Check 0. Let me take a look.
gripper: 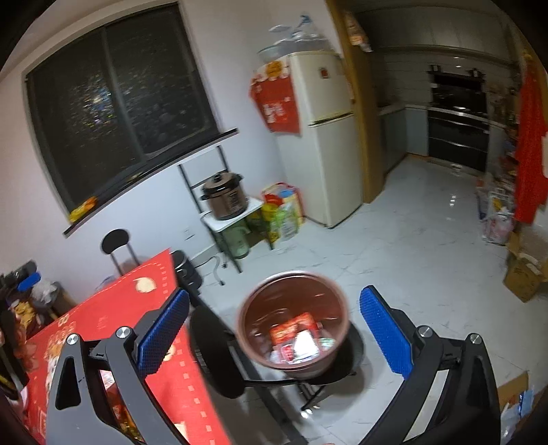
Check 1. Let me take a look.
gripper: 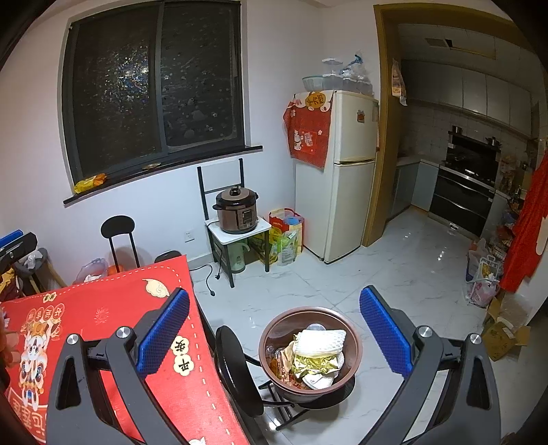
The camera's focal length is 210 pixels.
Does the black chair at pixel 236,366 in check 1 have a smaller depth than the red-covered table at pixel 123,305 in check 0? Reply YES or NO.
YES
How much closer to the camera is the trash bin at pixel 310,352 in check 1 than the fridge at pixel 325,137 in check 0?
86.2 centimetres
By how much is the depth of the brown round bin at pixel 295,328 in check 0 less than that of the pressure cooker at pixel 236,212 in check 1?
77.7 centimetres
